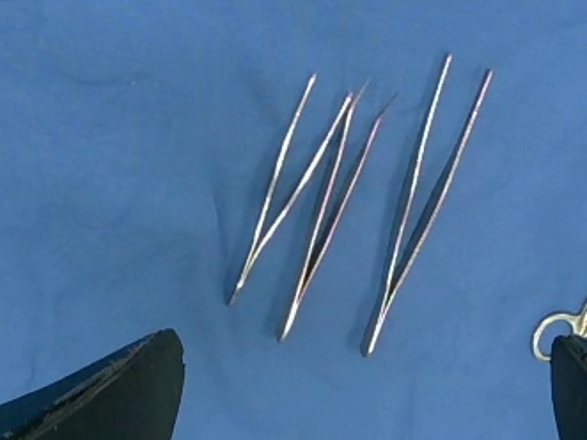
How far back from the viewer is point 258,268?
301 millimetres

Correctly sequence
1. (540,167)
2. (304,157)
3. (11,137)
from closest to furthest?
(11,137) → (304,157) → (540,167)

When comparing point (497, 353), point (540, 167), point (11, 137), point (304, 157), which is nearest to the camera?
point (11, 137)

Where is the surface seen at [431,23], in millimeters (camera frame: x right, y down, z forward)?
(57, -80, 287)

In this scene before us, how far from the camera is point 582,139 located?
0.314 meters

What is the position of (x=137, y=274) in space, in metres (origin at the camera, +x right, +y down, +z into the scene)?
(-0.062, 0.022, 0.292)

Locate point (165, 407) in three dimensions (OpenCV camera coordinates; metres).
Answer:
(-0.025, 0.037, 0.141)

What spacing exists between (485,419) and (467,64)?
17.9 centimetres

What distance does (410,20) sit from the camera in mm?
285

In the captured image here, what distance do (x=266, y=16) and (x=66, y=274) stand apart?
0.416ft

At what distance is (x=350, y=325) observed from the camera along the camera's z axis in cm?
31.7

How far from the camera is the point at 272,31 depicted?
0.276 meters

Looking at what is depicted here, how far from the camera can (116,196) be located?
0.283m

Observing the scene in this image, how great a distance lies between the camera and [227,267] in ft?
0.980

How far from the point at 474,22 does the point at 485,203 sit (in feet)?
0.261

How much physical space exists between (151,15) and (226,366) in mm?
147

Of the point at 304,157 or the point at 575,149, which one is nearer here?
the point at 304,157

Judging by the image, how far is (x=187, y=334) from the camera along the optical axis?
30.3 centimetres

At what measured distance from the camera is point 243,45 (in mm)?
276

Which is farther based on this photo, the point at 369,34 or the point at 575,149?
the point at 575,149

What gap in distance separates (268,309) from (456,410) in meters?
0.114

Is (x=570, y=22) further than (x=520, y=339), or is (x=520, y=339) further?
(x=520, y=339)
